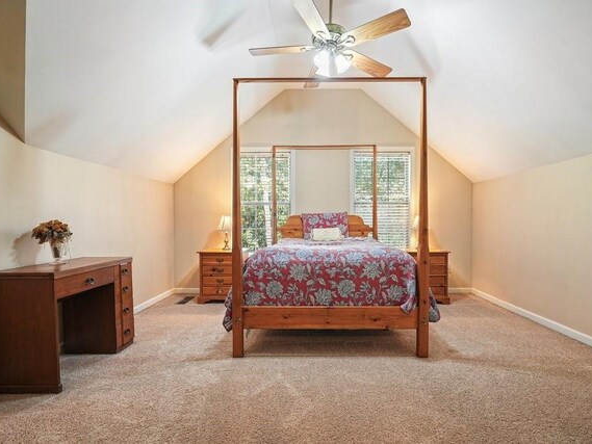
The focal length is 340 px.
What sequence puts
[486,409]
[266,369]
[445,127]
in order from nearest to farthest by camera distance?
[486,409] → [266,369] → [445,127]

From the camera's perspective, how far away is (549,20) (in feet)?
6.94

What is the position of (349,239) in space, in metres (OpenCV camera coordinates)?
(0.68, 0.22, 4.24)

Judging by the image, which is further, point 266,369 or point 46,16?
point 266,369

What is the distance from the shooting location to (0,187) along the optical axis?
2.31 meters

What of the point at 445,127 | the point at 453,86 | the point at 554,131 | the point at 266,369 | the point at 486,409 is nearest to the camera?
the point at 486,409

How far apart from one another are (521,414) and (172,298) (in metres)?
4.14

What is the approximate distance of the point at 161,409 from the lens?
76.3 inches

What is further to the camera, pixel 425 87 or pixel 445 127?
pixel 445 127

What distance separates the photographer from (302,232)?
4.72 meters

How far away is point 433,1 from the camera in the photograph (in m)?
2.63

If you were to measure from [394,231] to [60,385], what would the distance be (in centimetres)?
421

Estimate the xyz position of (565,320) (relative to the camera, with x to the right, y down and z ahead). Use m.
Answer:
(2.52, 0.92, 3.05)

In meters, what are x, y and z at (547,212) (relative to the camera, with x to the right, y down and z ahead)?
(2.54, -0.09, 3.30)

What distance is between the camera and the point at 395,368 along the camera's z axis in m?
2.40

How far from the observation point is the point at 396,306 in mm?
2629

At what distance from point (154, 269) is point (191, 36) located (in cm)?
289

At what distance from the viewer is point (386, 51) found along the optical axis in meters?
3.61

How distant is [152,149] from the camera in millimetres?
3852

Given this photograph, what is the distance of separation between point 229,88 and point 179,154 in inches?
43.9

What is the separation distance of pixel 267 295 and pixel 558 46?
273 centimetres

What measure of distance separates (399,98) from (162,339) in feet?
13.0

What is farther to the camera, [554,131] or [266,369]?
[554,131]
